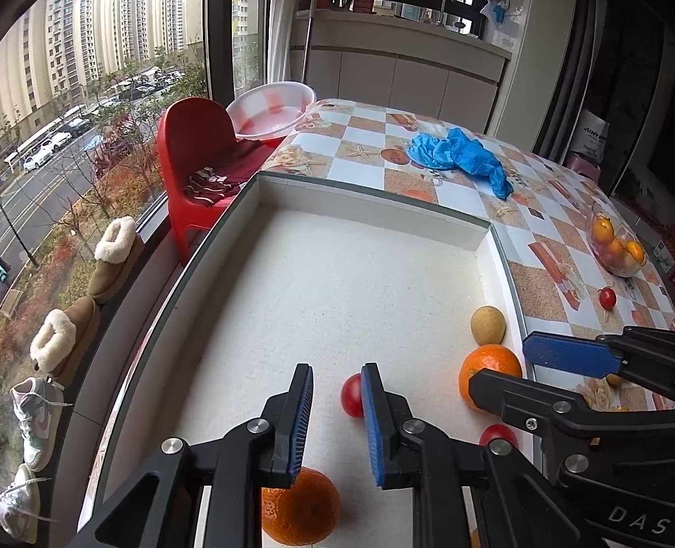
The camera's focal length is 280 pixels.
lens-to-point 169,343 distance: 0.133 metres
point 345,67 camera range: 1.225 metres
viewer distance to point 407,286: 0.201 metres
foreground pick, point 123,313 vs point 478,178: point 478,178
point 470,390 observed depth: 0.110 metres
